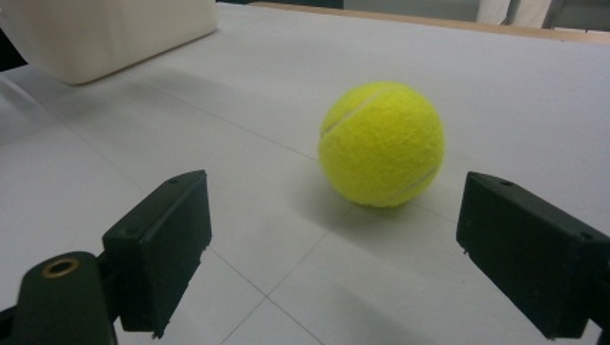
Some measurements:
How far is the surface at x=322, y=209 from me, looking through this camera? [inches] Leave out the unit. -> 7.4
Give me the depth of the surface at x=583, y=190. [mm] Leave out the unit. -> 176
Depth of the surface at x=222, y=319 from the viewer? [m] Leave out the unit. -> 0.142
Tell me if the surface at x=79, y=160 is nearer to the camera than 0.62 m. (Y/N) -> Y
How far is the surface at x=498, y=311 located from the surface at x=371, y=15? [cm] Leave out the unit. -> 51.7
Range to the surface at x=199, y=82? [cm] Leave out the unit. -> 34.5
